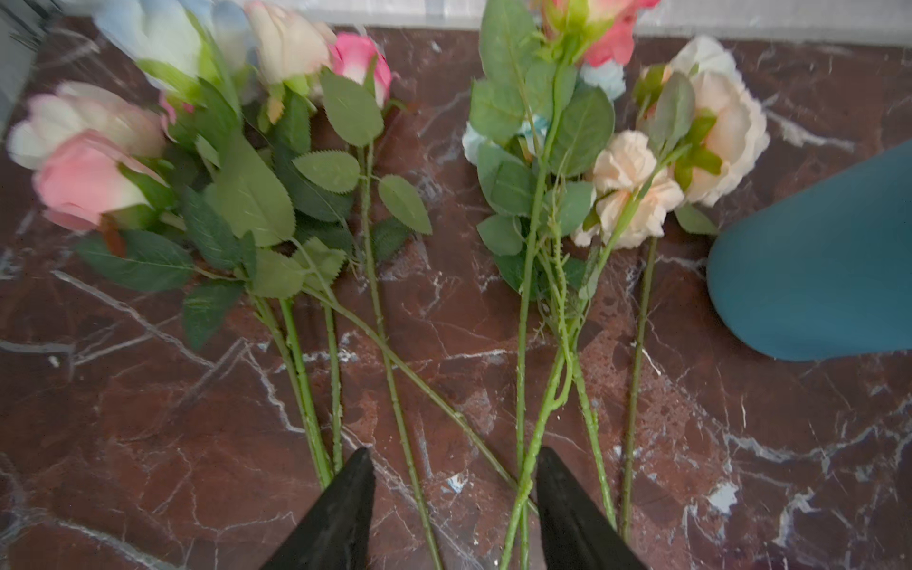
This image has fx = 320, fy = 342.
1. If this camera image were flipped horizontally twice, which side of the long thin stem at column 653, row 240 would the teal cylinder vase at column 809, row 270 be on: left or right?
right
2. Which side border of the image, left or right, has less space between it and the teal cylinder vase at column 809, row 270?
right
3. Suppose someone pokes the long thin stem at column 653, row 240 so it slides left in the picture; does it go toward the centre or away from the centre of the frame?
toward the centre
